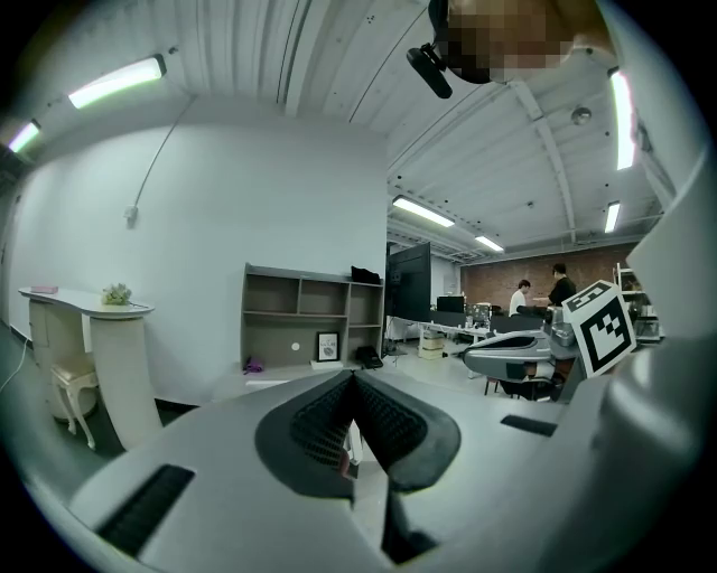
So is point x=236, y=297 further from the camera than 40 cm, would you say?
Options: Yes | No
Yes
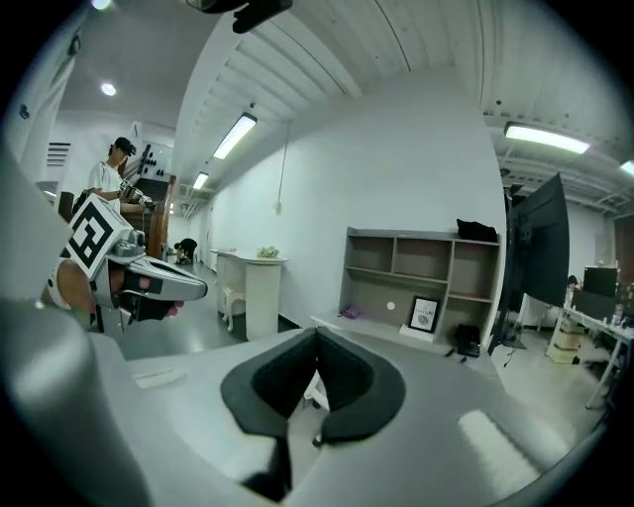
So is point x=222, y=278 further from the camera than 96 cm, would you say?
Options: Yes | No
Yes
